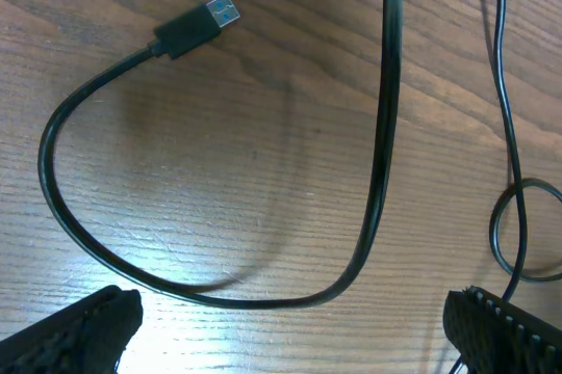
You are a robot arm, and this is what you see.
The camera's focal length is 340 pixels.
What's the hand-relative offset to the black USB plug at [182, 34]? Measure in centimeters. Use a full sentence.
To bring the fingertips to the black USB plug at [182, 34], the gripper must move 5.2 cm to the left, 6.7 cm up and 10.2 cm forward.

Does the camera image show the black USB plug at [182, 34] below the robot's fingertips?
No.

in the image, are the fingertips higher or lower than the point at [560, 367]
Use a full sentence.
The fingertips are higher in the image.

